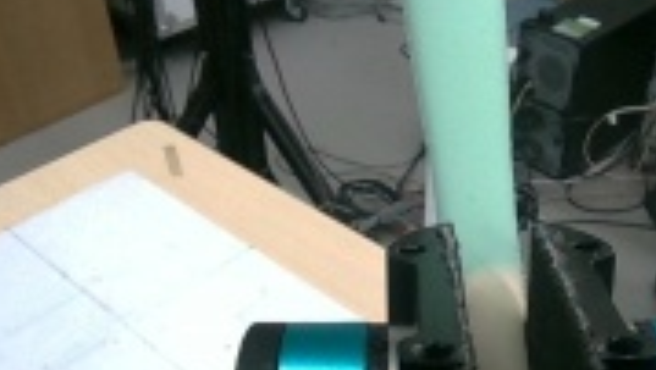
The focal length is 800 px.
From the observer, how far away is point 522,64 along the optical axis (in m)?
1.787

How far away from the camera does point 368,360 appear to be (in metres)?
0.087

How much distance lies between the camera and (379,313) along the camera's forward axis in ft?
2.092

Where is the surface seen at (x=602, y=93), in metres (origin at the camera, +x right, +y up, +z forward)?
(0.619, 0.206, 1.763)

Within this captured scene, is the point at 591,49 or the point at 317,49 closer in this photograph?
the point at 591,49

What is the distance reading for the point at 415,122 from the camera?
2.159 meters

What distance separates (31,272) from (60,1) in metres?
1.582

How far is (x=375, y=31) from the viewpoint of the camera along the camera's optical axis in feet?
8.676

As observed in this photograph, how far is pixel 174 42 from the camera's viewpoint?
2.514 m

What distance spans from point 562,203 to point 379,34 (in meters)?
1.035

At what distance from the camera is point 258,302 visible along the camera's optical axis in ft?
2.157

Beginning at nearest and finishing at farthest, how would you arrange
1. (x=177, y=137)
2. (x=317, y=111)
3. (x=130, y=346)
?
(x=130, y=346) → (x=177, y=137) → (x=317, y=111)

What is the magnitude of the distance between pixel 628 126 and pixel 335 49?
3.325 feet

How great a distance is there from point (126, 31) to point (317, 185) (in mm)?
1088

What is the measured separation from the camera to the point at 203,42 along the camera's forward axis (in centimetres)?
163.5

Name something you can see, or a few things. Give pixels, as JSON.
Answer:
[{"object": "mint-green handle", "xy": [452, 45]}]

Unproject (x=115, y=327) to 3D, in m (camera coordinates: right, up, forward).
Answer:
(-0.168, -0.115, 0.646)

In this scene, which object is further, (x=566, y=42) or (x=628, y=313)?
(x=566, y=42)
